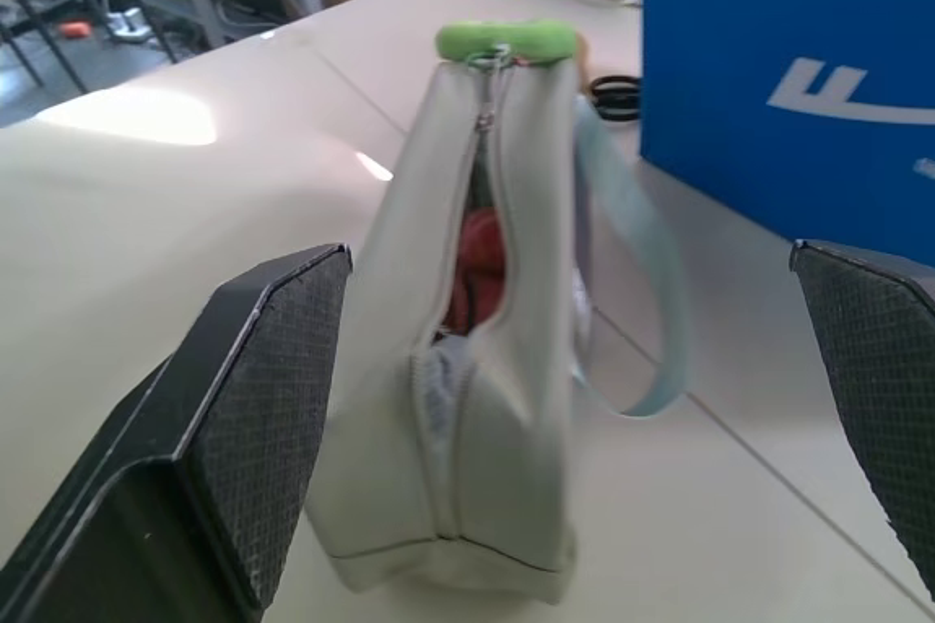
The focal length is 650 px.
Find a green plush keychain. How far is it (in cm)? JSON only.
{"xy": [547, 41], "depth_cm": 32.2}
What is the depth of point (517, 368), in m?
0.202
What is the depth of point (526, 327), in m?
0.213
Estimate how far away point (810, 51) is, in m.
0.322
